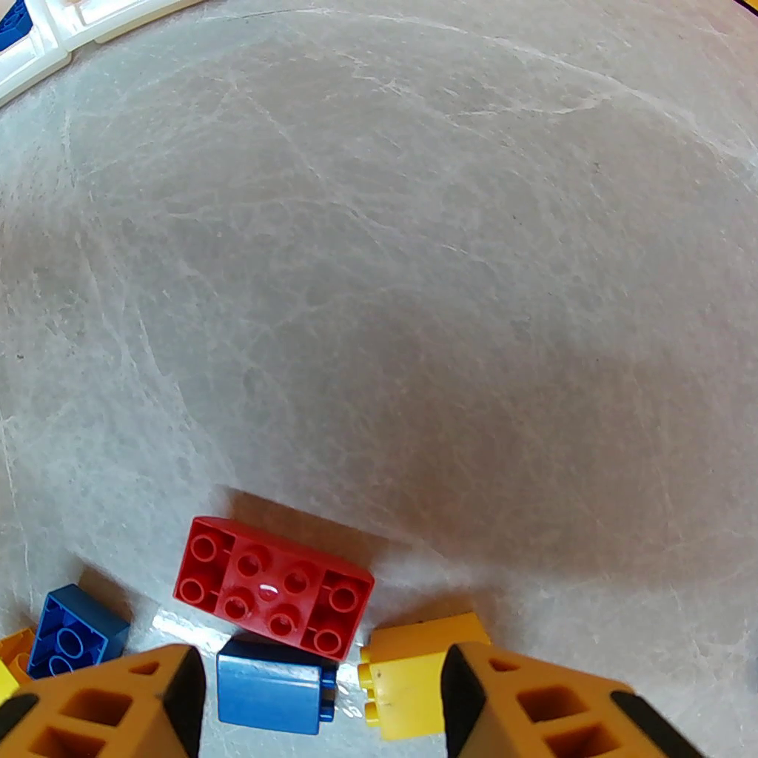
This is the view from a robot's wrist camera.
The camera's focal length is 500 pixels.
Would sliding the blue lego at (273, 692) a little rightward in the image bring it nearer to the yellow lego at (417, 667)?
yes
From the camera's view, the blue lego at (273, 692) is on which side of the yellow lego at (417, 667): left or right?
left
